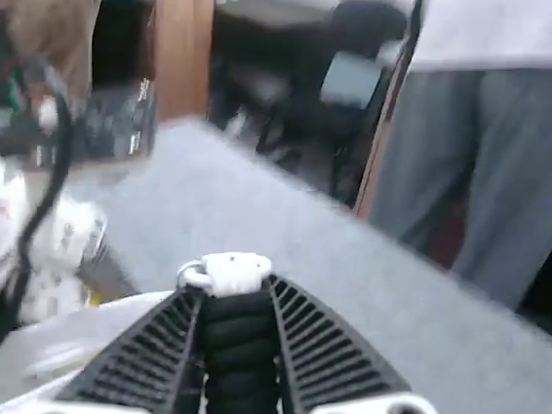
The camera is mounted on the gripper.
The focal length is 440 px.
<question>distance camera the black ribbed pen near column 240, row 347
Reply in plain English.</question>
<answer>Looking through the camera, the black ribbed pen near column 240, row 347 is about 109 mm away.</answer>
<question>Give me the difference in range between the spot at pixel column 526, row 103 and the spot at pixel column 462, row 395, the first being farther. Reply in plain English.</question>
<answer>Along the optical axis, the spot at pixel column 526, row 103 is offset behind the spot at pixel column 462, row 395 by 312 mm.</answer>
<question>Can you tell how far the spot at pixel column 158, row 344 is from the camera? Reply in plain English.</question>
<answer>The spot at pixel column 158, row 344 sits 95 mm from the camera.</answer>
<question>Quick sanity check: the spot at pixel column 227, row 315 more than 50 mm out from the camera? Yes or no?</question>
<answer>Yes.</answer>
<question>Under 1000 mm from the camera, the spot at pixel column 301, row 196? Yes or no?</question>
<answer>Yes.</answer>
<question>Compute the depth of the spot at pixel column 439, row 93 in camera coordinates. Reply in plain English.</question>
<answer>The distance between the lens and the spot at pixel column 439, row 93 is 822 mm.</answer>
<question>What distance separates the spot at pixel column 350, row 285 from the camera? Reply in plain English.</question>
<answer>The image puts the spot at pixel column 350, row 285 at a depth of 516 mm.</answer>
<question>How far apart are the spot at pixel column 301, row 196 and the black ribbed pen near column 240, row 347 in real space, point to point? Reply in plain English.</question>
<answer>The segment joining the spot at pixel column 301, row 196 and the black ribbed pen near column 240, row 347 has a length of 566 mm.</answer>
